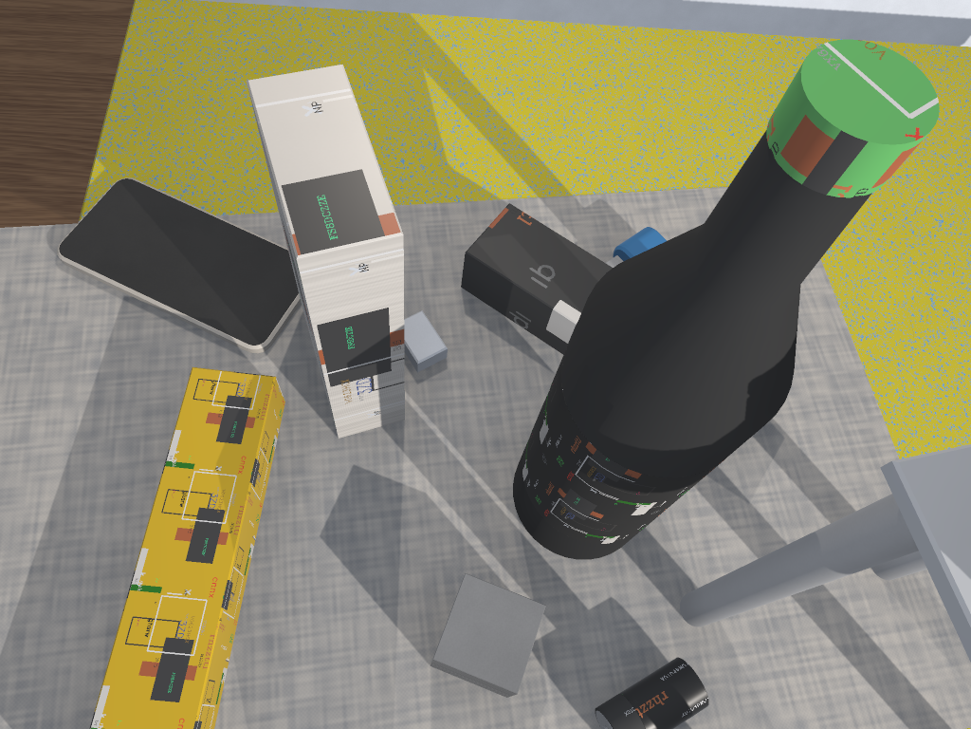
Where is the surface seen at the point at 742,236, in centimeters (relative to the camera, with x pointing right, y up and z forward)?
(6.6, 3.2, 19.1)

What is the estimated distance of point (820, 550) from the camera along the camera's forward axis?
0.267m

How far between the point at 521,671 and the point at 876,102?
0.916ft

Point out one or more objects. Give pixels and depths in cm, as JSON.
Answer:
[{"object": "bottle", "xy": [713, 310], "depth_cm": 21.3}, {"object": "phone", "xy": [186, 264], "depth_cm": 46.0}]

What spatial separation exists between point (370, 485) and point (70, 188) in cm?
110.9

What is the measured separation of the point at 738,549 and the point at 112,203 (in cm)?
43.3

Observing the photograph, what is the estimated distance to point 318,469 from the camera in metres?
0.420

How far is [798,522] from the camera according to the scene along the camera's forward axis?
0.433m

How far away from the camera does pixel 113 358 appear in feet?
1.435

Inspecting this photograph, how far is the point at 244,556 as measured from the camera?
37.9cm

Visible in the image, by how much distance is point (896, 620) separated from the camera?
1.357 feet

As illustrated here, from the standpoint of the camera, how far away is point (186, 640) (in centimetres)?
34.2

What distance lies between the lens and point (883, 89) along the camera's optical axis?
159 mm

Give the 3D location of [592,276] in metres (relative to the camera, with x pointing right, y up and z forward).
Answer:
(0.063, 0.052, 0.445)

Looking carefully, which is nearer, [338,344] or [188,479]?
[338,344]

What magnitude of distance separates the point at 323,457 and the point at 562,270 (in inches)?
6.94

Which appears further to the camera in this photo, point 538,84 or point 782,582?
point 538,84

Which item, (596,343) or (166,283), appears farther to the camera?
(166,283)
